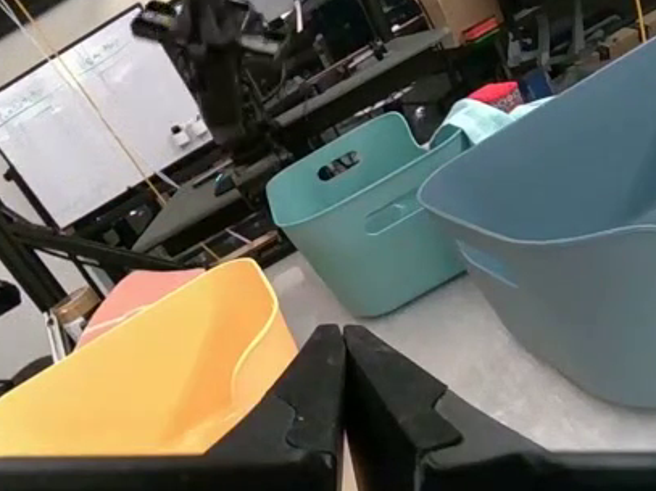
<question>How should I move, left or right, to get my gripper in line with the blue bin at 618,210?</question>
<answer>right</answer>
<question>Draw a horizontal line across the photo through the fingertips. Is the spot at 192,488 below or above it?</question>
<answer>below</answer>
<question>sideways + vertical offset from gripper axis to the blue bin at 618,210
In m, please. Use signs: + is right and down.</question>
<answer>(0.229, 0.047)</answer>
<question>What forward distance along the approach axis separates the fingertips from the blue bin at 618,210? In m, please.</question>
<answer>0.282</answer>
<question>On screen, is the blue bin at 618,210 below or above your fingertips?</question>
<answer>above</answer>
